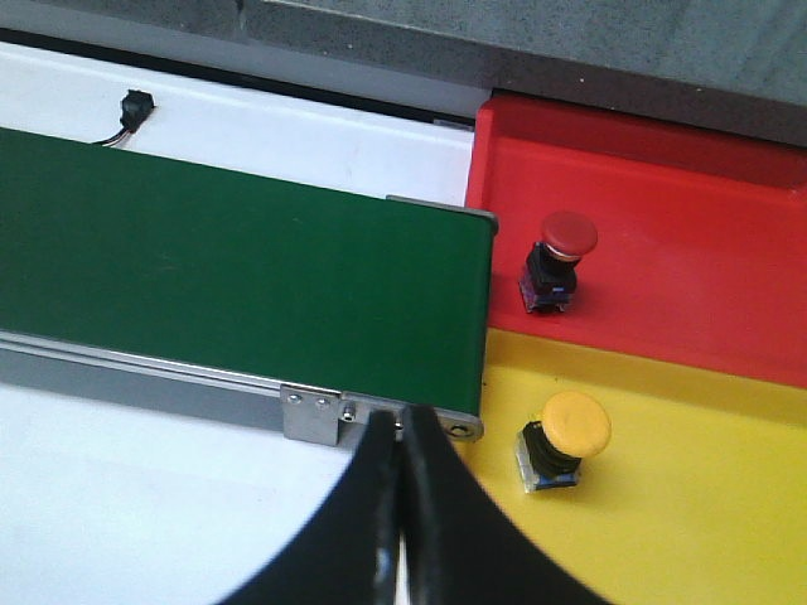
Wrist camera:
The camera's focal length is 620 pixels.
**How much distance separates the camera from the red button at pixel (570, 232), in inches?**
16.2 in.

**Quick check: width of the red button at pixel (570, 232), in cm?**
Around 3.5 cm, I'd say.

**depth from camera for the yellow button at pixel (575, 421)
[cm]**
I'd say 33.7 cm.

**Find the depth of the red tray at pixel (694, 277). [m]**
Around 0.499 m.

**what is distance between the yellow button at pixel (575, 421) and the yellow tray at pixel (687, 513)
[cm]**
Somewhere around 11.7 cm.

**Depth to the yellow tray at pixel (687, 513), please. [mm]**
Its depth is about 387 mm.

